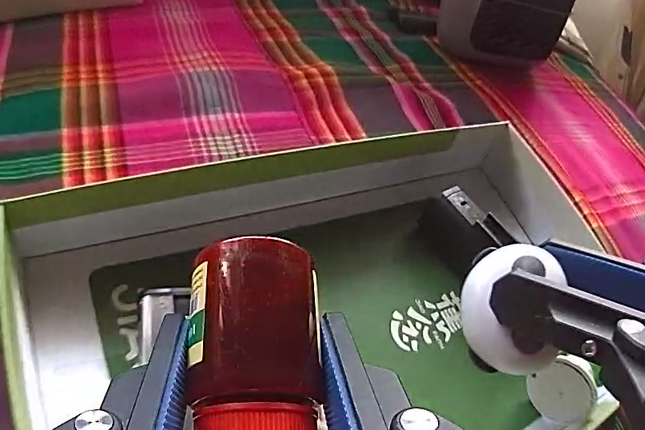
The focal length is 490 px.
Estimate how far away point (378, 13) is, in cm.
37.7
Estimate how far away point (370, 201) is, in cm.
22.4
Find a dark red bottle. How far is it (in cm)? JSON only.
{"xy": [252, 388], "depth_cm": 9.4}
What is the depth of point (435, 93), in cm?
30.2
